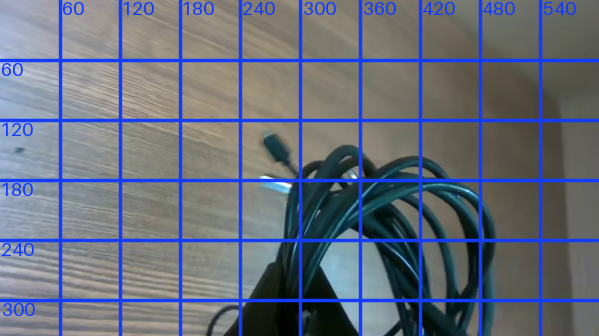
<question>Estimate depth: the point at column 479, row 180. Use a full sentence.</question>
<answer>Judging by eye, the point at column 479, row 180 is 22.9 inches from the camera.</answer>
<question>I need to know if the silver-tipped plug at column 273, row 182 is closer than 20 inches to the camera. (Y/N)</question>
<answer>Y.</answer>
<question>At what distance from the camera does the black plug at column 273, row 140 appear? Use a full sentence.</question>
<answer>Judging by eye, the black plug at column 273, row 140 is 14.5 inches from the camera.</answer>
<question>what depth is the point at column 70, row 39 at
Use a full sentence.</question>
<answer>The distance from the camera to the point at column 70, row 39 is 10.8 inches.</answer>
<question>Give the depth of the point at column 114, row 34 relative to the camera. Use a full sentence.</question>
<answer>Looking through the camera, the point at column 114, row 34 is about 11.6 inches away.</answer>
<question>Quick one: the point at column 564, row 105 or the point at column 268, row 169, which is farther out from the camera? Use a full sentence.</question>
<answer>Between the point at column 268, row 169 and the point at column 564, row 105, the greater distance from the camera belongs to the point at column 564, row 105.</answer>
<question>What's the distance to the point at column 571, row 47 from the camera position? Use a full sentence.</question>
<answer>The point at column 571, row 47 is at a depth of 25.3 inches.</answer>
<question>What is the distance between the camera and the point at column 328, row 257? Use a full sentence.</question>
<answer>In camera coordinates, the point at column 328, row 257 has a depth of 15.2 inches.</answer>
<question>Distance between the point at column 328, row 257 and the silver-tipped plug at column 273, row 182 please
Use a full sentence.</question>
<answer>The real-world distance between the point at column 328, row 257 and the silver-tipped plug at column 273, row 182 is approximately 4.4 inches.</answer>
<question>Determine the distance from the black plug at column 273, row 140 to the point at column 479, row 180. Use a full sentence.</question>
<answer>The vector from the black plug at column 273, row 140 to the point at column 479, row 180 has a length of 16.2 inches.</answer>
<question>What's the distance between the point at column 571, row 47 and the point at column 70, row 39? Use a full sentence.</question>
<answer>The direct distance between the point at column 571, row 47 and the point at column 70, row 39 works out to 32.6 inches.</answer>
